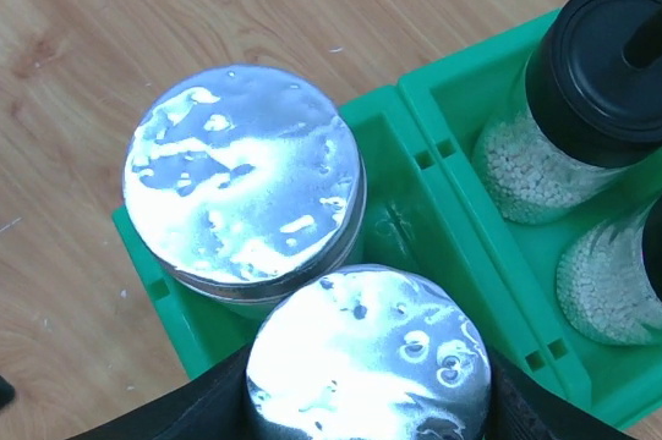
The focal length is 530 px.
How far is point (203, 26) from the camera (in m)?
0.290
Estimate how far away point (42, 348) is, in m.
0.259
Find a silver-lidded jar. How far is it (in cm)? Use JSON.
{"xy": [368, 361], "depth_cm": 11.5}
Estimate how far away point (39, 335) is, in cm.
26.0
